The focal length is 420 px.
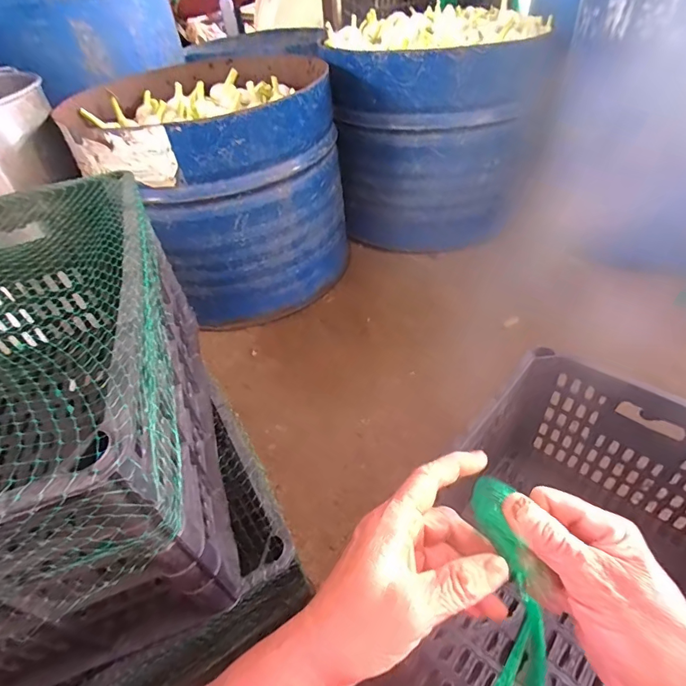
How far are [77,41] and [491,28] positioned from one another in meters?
0.97

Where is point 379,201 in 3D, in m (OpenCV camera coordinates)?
(0.091, -0.354, 1.050)

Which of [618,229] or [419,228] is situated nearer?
[618,229]

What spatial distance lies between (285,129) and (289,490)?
0.63 metres

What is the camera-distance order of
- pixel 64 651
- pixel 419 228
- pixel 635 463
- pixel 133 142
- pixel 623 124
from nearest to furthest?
1. pixel 64 651
2. pixel 635 463
3. pixel 133 142
4. pixel 623 124
5. pixel 419 228

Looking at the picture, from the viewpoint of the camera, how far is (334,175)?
0.93 metres

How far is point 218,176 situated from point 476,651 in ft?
2.63

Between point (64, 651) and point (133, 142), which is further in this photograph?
point (133, 142)

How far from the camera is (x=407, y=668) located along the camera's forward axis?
0.48 meters

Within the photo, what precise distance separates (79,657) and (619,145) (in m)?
1.10

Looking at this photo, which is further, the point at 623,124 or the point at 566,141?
the point at 566,141

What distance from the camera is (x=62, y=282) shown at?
55.9cm

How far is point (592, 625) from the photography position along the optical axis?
214 mm

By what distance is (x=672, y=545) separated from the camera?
54.6cm

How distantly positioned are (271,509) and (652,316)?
2.704 ft

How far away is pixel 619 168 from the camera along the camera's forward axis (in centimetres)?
83.2

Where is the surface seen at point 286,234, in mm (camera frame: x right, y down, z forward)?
(-120, -228, 886)

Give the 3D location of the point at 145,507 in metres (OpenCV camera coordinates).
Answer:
(-0.108, 0.090, 0.230)

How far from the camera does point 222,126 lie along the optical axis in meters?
0.69

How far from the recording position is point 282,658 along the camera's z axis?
21.7 centimetres

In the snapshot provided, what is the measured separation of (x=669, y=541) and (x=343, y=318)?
685 mm

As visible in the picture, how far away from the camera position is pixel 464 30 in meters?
0.90

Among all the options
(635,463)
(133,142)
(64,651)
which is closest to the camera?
(64,651)
